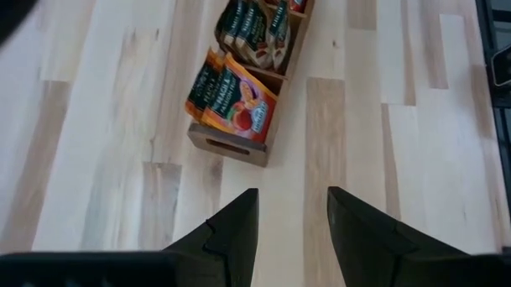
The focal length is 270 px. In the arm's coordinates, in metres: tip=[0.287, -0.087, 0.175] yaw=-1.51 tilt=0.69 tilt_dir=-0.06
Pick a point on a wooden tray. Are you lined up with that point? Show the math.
Wooden tray: pixel (232, 146)
Spot straight below the gripper: (263, 229)
Offset right in the picture ≈ -0.034 m
Offset up in the picture ≈ 0.074 m
Picture right, in the arm's axes = (cos(yaw), sin(yaw)) = (cos(-1.51), sin(-1.51)) = (0.061, -0.998)
Picture up, in the arm's axes = (-sin(yaw), cos(yaw)) = (0.998, 0.061)
Move = offset right * picture right + offset up * picture up = -0.034 * (0.061, -0.998) + 0.074 * (0.998, 0.061) = (0.072, 0.038) m
Goal = tip + move = (0.287, -0.087) + (0.072, 0.038) = (0.359, -0.049) m
Length of the move = sqrt(0.072^2 + 0.038^2) = 0.081 m
Lined up (within 0.02 m)? 0.081 >= 0.02, so no
